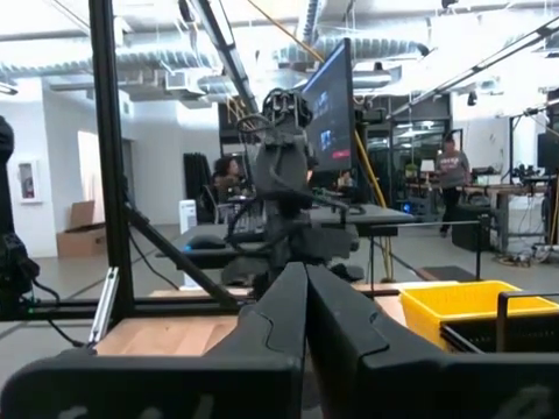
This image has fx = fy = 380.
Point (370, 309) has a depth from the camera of 7.5 cm.
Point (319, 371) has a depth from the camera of 8.6 cm.
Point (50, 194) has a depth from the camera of 467.6 cm.
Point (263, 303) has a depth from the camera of 7.7 cm.
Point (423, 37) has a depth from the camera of 430.3 cm.
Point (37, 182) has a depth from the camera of 464.6 cm.
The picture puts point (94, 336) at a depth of 67.2 cm.
